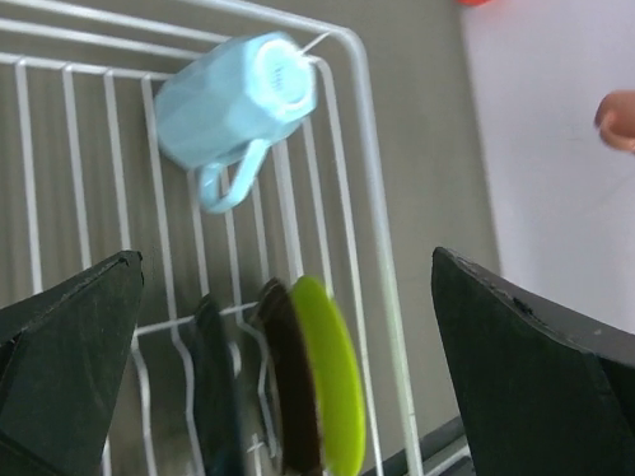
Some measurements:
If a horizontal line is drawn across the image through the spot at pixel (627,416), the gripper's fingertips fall above it.
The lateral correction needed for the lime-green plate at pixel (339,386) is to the right.
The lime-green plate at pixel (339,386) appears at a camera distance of 33.7 cm.
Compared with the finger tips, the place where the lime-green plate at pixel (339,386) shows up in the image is lower.
